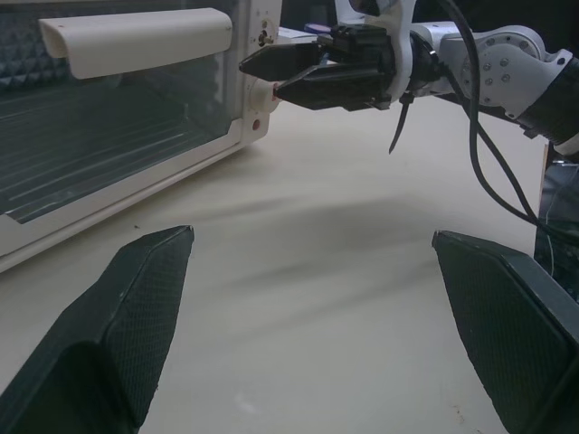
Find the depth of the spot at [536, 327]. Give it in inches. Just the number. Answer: 2.5
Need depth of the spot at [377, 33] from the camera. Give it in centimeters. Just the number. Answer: 25.5
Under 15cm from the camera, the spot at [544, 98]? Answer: no
